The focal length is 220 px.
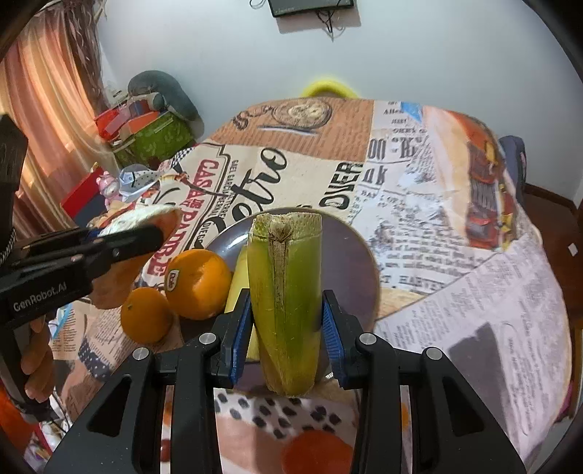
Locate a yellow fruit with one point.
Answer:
(237,284)

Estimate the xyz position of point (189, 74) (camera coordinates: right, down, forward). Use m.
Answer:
(-0.620, -1.081, 1.065)

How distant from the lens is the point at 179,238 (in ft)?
0.97

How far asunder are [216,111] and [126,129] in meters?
0.61

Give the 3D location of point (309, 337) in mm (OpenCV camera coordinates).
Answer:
(11, 44, 98)

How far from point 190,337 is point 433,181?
35.3 cm

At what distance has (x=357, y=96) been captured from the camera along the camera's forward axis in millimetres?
956

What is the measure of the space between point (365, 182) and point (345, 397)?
0.27 metres

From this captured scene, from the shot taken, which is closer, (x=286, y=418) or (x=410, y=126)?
(x=286, y=418)

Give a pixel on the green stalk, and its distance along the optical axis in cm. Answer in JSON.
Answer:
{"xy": [288, 302], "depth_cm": 9.1}

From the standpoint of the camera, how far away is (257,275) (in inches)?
3.67

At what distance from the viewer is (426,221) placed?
0.779 ft

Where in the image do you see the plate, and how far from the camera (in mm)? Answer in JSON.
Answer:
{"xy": [350, 256], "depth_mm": 200}

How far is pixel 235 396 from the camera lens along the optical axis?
0.15 metres

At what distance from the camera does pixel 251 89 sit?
1.09 meters

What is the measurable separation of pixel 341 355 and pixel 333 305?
0.097ft

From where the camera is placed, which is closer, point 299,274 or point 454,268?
point 299,274

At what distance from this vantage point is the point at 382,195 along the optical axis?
28.2 centimetres

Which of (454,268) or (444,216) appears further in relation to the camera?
(444,216)

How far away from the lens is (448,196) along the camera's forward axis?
236 mm
